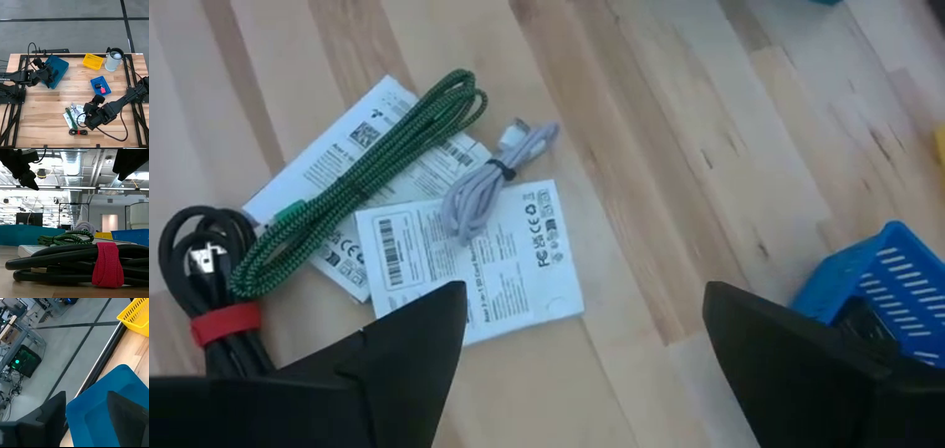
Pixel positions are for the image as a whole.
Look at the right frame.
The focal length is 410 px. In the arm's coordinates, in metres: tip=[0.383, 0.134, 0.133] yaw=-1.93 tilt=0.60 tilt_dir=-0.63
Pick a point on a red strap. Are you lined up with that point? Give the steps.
Red strap: pixel (226, 323)
Spot straight below the gripper: (528, 306)
Offset right in the picture ≈ -0.149 m
Offset up in the picture ≈ -0.010 m
Picture right, in the arm's axes = (cos(yaw), sin(yaw)) = (cos(-1.93), sin(-1.93)) = (-0.352, -0.936)
Picture up, in the arm's axes = (-sin(yaw), cos(yaw)) = (0.936, -0.352)
Move = offset right * picture right + offset up * picture up = -0.149 * (-0.352, -0.936) + (-0.010) * (0.936, -0.352) = (0.043, 0.143) m
Goal = tip + move = (0.383, 0.134) + (0.043, 0.143) = (0.426, 0.277) m
Distance to move = sqrt(0.043^2 + 0.143^2) = 0.149 m
Lined up (within 0.02 m)? 0.149 >= 0.02, so no
